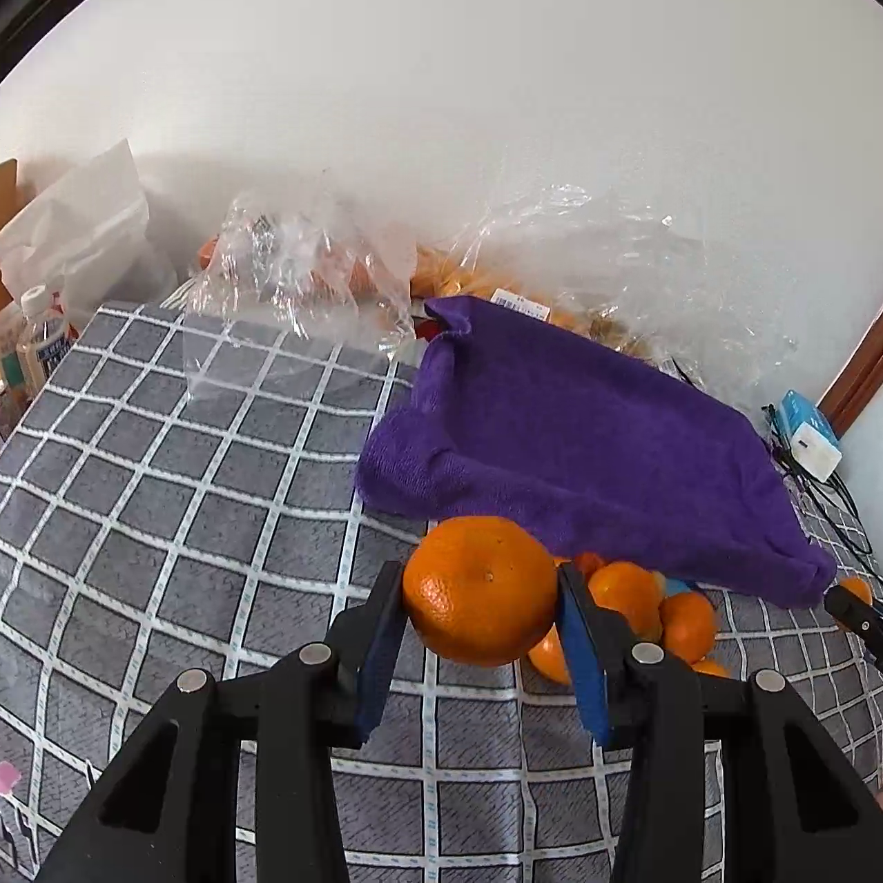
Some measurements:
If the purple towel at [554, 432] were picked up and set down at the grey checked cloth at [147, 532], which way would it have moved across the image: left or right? left
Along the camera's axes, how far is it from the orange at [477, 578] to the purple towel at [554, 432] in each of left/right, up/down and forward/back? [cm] 5.5 to the right, 5.2 up, 20.8 forward
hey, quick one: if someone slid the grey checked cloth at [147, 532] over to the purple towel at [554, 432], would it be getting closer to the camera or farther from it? farther
